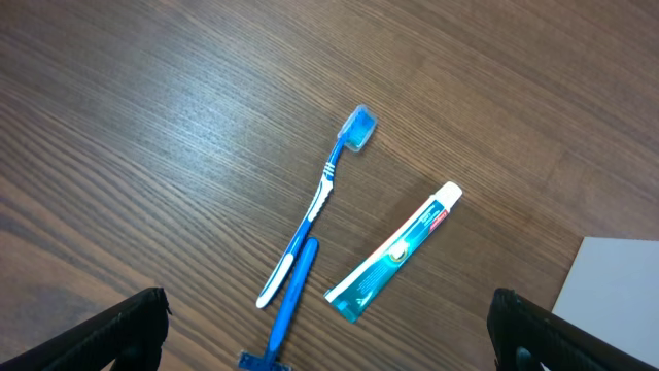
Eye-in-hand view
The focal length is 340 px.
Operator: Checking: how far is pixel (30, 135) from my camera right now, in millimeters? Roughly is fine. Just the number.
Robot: 262
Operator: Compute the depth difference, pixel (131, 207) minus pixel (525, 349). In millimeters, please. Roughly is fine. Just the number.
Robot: 186
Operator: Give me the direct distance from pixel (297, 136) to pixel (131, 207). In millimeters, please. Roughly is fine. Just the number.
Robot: 145
